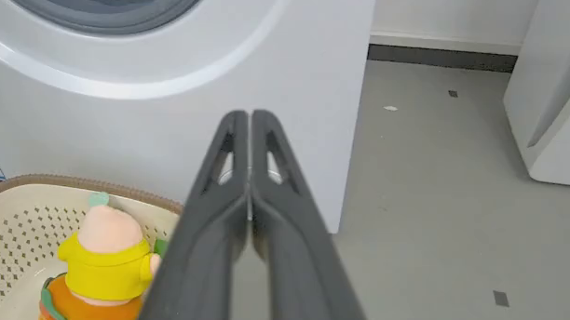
The 3D distance between the point at 563,210 and the point at 88,152 comes to 71.3 centimeters.
The estimated depth of the point at 430,115 from the camera is 91.2 centimeters.
The point at 563,210 appears at a camera distance of 75.0 centimeters.
The point at 400,229 and the point at 430,115 sit about 29.3 centimeters from each other.
The depth of the point at 565,211 is 75.0 centimeters.
